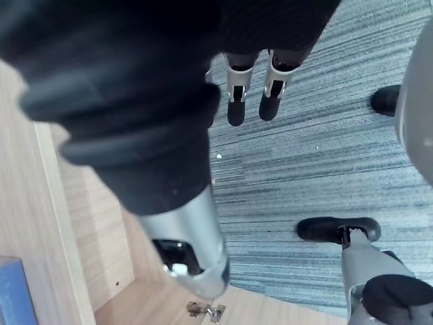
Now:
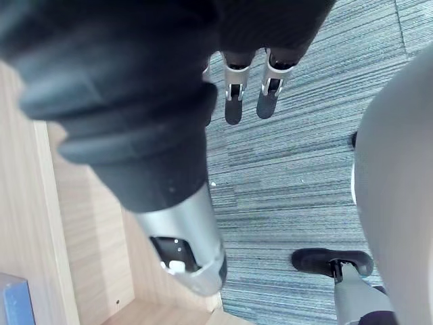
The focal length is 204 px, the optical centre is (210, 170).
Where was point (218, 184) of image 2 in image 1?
[224, 156]
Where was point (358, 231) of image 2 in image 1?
[374, 198]
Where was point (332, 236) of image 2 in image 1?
[347, 204]
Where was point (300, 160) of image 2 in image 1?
[315, 125]
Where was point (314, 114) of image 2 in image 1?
[332, 74]
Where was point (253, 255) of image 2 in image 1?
[262, 228]
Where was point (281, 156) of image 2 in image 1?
[295, 122]
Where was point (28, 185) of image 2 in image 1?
[15, 142]
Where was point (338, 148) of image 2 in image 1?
[357, 111]
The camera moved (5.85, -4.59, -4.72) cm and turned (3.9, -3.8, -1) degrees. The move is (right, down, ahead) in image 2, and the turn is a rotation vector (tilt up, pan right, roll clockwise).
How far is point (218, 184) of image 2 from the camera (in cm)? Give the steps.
In image 1: (224, 156)
Lens distortion: small
With the camera's turn undone = (224, 156) rotated by (-3.9, 3.8, 1) degrees = (238, 170)
Shift in x = 238 - 218 = 20 px
Pixels from centre = 238 - 210 = 28 px
Depth = (focal length * move right - pixels from centre * move ahead) / shift = (204 * 5.85 - 28 * (-4.72)) / 20 = (1193.4 - (-132.16)) / 20 = 1325.56 / 20 = 66.3 cm
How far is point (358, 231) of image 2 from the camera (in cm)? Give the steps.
In image 1: (374, 198)
Lens distortion: small
With the camera's turn undone = (374, 198) rotated by (-3.9, 3.8, 1) degrees = (399, 218)
Shift in x = 399 - 358 = 41 px
Pixels from centre = 399 - 210 = 189 px
Depth = (focal length * move right - pixels from centre * move ahead) / shift = (204 * 5.85 - 189 * (-4.72)) / 41 = (1193.4 - (-892.08)) / 41 = 2085.48 / 41 = 50.9 cm
